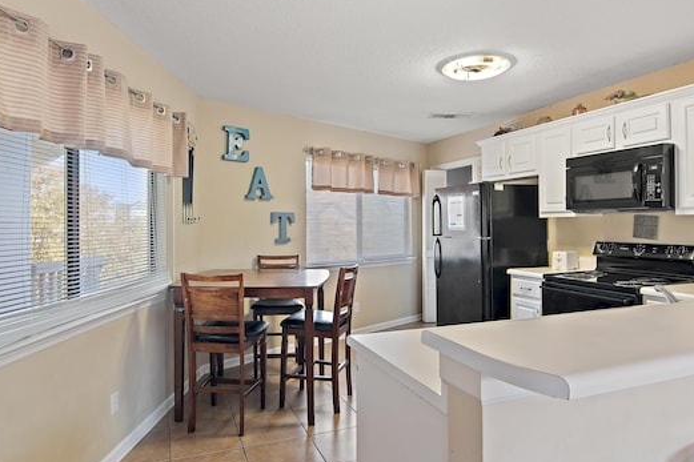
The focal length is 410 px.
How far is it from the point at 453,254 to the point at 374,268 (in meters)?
1.07

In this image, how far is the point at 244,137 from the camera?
383cm

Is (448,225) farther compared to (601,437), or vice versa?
(448,225)

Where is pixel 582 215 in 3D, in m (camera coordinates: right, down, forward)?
(1.91, -0.13, 3.41)

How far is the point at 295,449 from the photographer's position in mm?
2417

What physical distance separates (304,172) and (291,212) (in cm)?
45

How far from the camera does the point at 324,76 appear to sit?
3050 millimetres

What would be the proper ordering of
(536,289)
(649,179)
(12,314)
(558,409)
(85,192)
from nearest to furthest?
(558,409) < (12,314) < (85,192) < (649,179) < (536,289)

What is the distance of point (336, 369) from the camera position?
294cm

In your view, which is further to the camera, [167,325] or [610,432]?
[167,325]

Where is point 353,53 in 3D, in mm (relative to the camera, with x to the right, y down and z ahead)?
(42, -1150, 2652)

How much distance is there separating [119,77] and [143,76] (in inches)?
21.5

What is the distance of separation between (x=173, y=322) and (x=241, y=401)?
0.80m

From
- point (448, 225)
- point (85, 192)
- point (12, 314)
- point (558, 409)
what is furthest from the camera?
point (448, 225)

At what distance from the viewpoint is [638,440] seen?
934 mm

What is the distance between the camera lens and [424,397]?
1016 millimetres

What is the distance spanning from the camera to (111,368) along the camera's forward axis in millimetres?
2213

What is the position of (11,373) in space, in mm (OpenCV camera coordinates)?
(-1270, 538, 1538)

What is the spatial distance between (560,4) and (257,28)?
5.22 feet

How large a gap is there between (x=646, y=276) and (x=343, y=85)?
8.70 ft

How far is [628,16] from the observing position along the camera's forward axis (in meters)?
2.23

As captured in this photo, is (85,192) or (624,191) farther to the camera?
(624,191)

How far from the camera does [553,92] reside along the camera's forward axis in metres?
3.48
